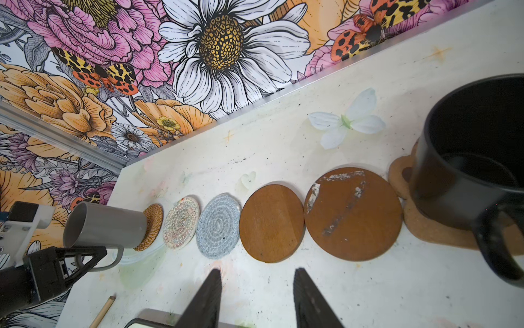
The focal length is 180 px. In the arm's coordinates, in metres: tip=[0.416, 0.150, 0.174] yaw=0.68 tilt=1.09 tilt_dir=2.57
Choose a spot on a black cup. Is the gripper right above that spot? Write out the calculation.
Black cup: at (466, 181)
Spot straight below the gripper: (327, 284)
Offset right in the image: about 0.118 m
Offset up in the image: about 0.049 m
Image right, in the arm's axes = (cos(yaw), sin(yaw)) = (cos(0.68), sin(0.68)) = (0.778, 0.629)
Image up, in the arm's axes = (-sin(yaw), cos(yaw)) = (-0.629, 0.778)
Move = offset right * image right + offset up * image up = 0.118 * (0.778, 0.629) + 0.049 * (-0.629, 0.778) = (0.061, 0.112) m
New position = tip + move = (0.416, 0.150) + (0.061, 0.112) = (0.477, 0.262) m
Length of the move = sqrt(0.061^2 + 0.112^2) = 0.128 m
Lined up (within 0.02 m)? 0.128 >= 0.02, so no
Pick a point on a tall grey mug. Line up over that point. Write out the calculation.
Tall grey mug: at (99, 224)
Spot straight below the gripper: (327, 284)
Offset right in the image: about -0.370 m
Offset up in the image: about 0.097 m
Image right, in the arm's axes = (cos(yaw), sin(yaw)) = (cos(0.68), sin(0.68)) = (0.778, 0.629)
Image up, in the arm's axes = (-sin(yaw), cos(yaw)) = (-0.629, 0.778)
Move = offset right * image right + offset up * image up = -0.370 * (0.778, 0.629) + 0.097 * (-0.629, 0.778) = (-0.349, -0.157) m
New position = tip + move = (0.416, 0.150) + (-0.349, -0.157) = (0.067, -0.007) m
Length of the move = sqrt((-0.349)^2 + (-0.157)^2) = 0.383 m
Already lined up (within 0.02 m)? 0.383 >= 0.02, so no
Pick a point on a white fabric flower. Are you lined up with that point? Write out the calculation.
White fabric flower: at (230, 57)
Spot straight below the gripper: (327, 284)
Offset right in the image: about -0.095 m
Offset up in the image: about 0.379 m
Image right, in the arm's axes = (cos(yaw), sin(yaw)) = (cos(0.68), sin(0.68)) = (0.778, 0.629)
Image up, in the arm's axes = (-sin(yaw), cos(yaw)) = (-0.629, 0.778)
Move = offset right * image right + offset up * image up = -0.095 * (0.778, 0.629) + 0.379 * (-0.629, 0.778) = (-0.312, 0.235) m
New position = tip + move = (0.416, 0.150) + (-0.312, 0.235) = (0.104, 0.385) m
Length of the move = sqrt((-0.312)^2 + 0.235^2) = 0.391 m
Lined up (within 0.02 m)? 0.391 >= 0.02, so no
